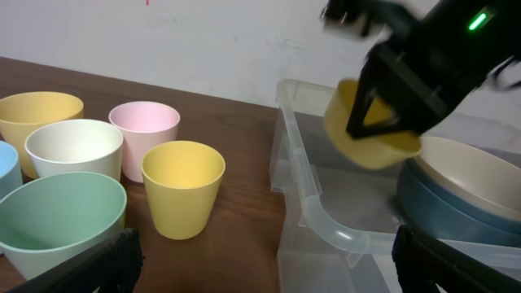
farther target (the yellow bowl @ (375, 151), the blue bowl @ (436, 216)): the blue bowl
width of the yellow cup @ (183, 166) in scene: 6.8 cm
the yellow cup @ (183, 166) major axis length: 9.9 cm
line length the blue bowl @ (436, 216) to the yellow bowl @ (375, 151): 14.0 cm
